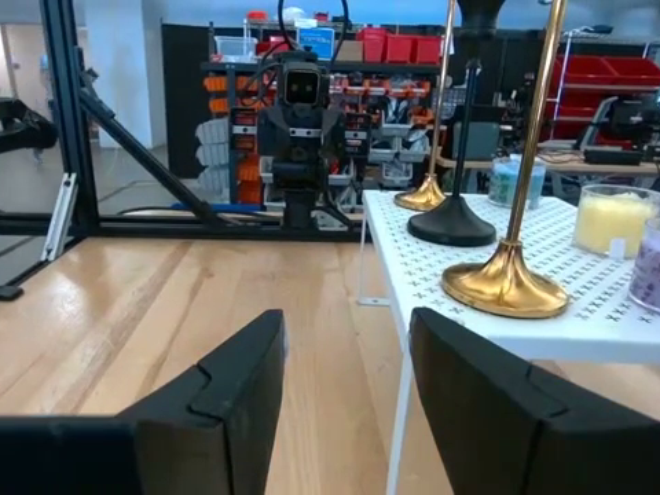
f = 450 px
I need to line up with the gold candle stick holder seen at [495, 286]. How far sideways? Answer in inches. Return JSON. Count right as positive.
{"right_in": 3.6}
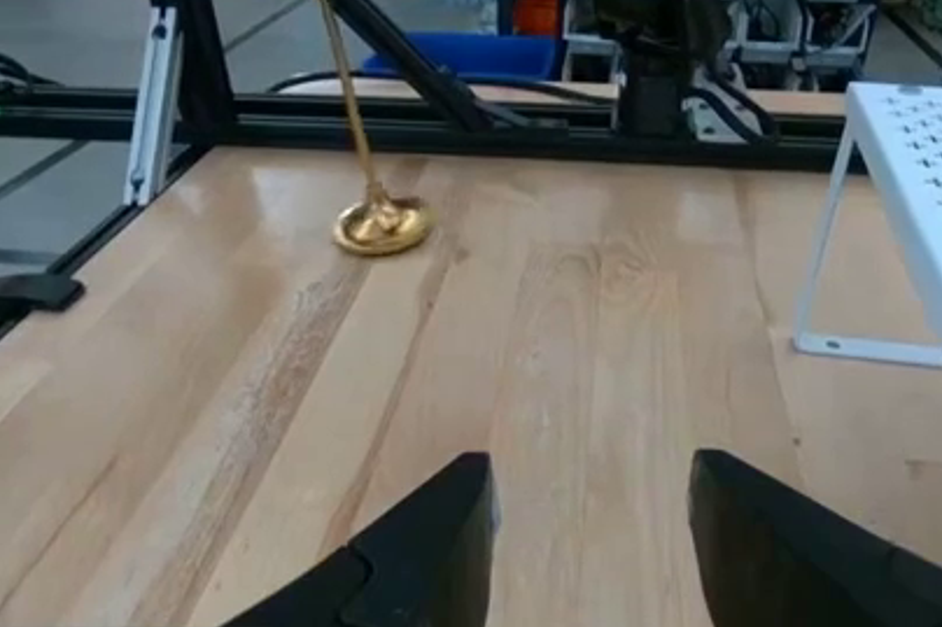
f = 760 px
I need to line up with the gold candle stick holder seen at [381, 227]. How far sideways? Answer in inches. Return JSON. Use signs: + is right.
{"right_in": -3.9}
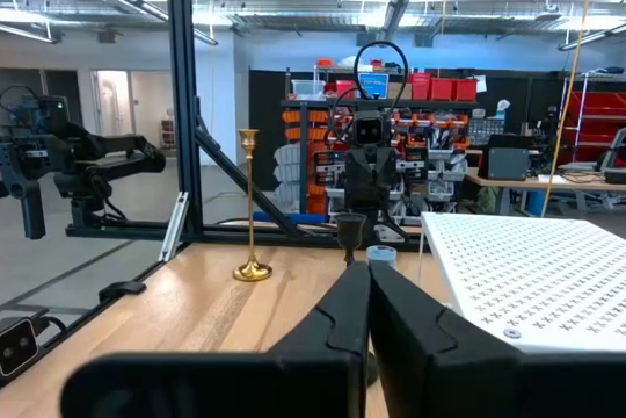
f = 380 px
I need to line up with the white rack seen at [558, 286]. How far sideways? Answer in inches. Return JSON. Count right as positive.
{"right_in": 6.6}
